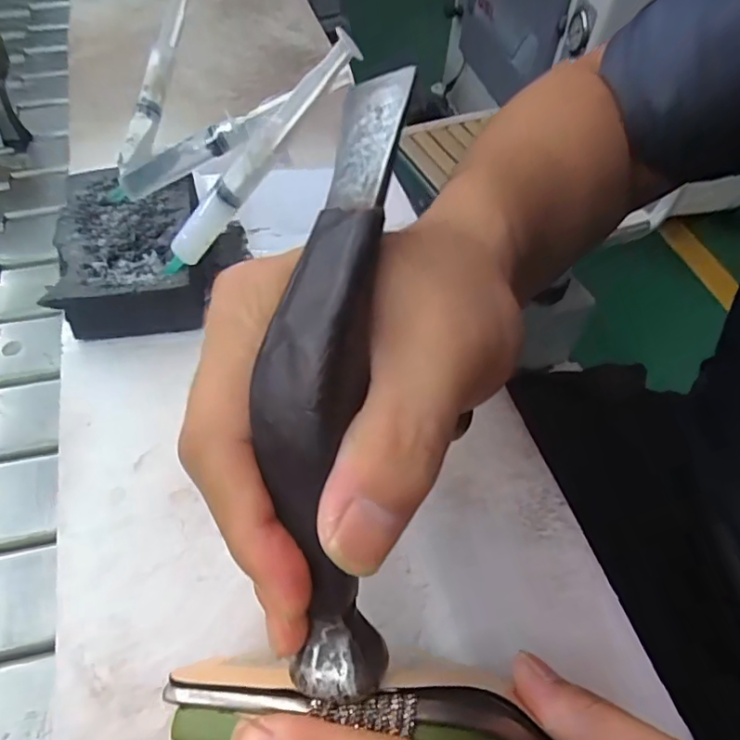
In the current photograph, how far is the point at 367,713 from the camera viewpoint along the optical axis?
143 mm

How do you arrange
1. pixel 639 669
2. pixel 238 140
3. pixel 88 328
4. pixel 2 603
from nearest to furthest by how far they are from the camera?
pixel 639 669 < pixel 2 603 < pixel 88 328 < pixel 238 140

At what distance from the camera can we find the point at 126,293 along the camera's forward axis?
1.023ft

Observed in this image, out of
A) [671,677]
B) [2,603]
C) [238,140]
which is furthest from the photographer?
[671,677]

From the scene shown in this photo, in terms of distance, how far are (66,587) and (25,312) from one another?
0.863 feet

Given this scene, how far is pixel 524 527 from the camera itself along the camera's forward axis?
0.270 meters

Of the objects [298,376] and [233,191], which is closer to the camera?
[298,376]

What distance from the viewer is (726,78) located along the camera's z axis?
286mm

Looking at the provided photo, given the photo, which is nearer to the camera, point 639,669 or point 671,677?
point 639,669

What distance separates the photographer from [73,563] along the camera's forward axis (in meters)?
0.240

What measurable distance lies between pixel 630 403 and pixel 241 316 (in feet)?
1.512

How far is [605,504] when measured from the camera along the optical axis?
0.516 meters

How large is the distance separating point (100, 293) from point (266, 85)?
0.332 m

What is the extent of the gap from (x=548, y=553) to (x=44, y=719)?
0.260 m

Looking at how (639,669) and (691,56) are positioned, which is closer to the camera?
(639,669)

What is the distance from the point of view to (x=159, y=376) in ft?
1.050

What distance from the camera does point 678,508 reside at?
48.9 centimetres

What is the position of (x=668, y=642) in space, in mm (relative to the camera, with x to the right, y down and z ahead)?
(256, 236, 453)

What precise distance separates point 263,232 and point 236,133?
6.7 centimetres

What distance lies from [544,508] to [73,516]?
236 millimetres

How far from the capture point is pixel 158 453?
0.928 feet

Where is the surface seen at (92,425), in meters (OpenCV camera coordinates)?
(-0.151, 0.032, 0.290)

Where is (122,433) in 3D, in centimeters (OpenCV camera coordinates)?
(-13.4, 3.6, 28.9)
